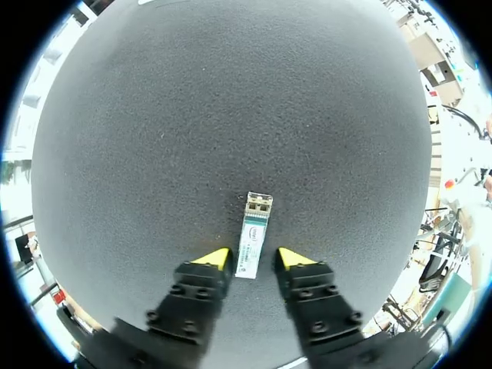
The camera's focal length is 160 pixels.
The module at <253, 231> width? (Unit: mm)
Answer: 14 mm
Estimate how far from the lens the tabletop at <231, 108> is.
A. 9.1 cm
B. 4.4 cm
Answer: A
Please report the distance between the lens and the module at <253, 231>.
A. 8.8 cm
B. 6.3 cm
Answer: A
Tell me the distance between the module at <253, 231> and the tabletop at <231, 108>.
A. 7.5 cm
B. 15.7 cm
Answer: A
